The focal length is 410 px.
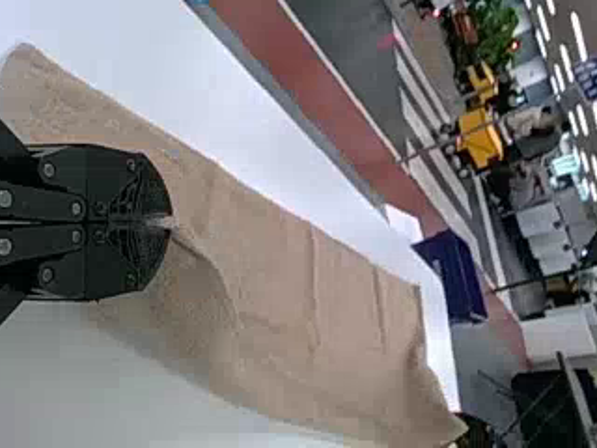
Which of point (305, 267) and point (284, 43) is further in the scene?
point (284, 43)

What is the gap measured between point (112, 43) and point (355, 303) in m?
0.46

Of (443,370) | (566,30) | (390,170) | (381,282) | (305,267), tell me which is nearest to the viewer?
(305,267)

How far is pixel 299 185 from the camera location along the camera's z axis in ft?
2.06

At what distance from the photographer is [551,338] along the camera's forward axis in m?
5.81

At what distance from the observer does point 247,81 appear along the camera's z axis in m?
0.60

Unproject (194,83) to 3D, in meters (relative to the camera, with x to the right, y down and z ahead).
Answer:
(-0.128, -0.176, 0.504)

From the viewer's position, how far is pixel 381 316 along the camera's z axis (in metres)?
0.67

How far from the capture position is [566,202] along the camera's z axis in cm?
783.9

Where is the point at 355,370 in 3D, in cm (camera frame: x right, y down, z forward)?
(8.0, 20.4, 56.1)

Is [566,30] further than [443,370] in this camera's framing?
Yes

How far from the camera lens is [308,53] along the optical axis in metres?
2.99

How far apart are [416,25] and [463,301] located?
6.77m

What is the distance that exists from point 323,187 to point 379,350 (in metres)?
0.28

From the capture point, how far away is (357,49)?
4030mm

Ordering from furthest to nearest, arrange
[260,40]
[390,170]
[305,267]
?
[390,170] → [260,40] → [305,267]

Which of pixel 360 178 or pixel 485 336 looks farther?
pixel 485 336

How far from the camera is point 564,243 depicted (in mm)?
8135

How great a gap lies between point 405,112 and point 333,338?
4.73 meters

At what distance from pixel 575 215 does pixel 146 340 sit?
938.1 centimetres

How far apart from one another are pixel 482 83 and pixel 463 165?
3471 mm

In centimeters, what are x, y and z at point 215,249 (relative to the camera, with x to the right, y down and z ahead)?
(-8.8, 2.7, 43.2)

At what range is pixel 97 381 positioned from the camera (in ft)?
0.98
